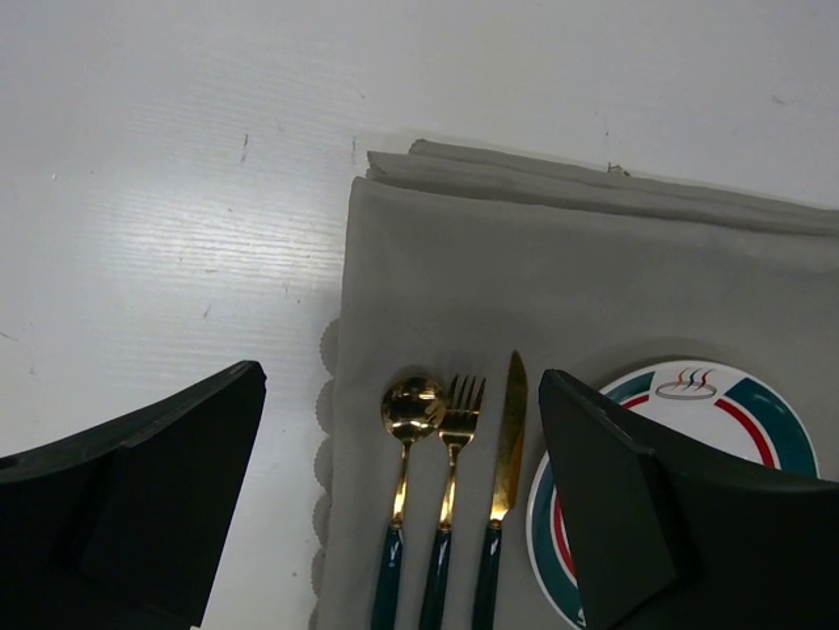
I want to know the distance between the gripper fingertips and the gold spoon. Measure in cm. A rough figure will do. Just the number. Answer: 16
